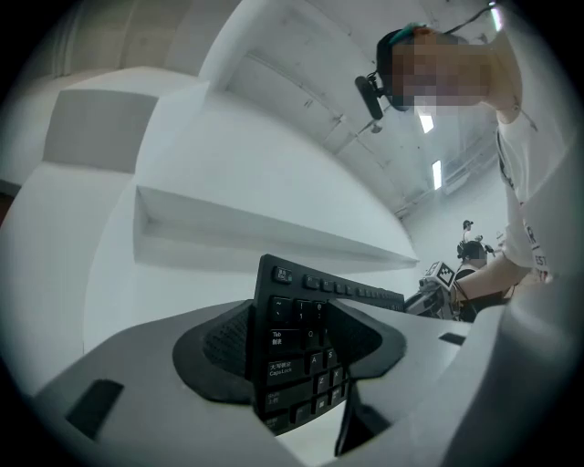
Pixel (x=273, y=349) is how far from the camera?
It's roughly 7.2 centimeters from the lens.
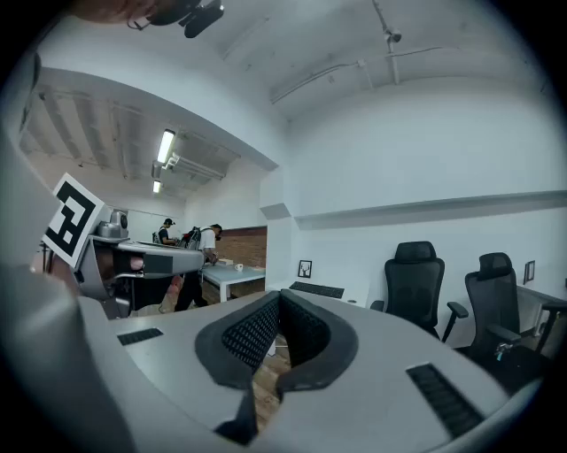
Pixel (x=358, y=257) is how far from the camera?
It's roughly 122.1 centimeters from the lens.
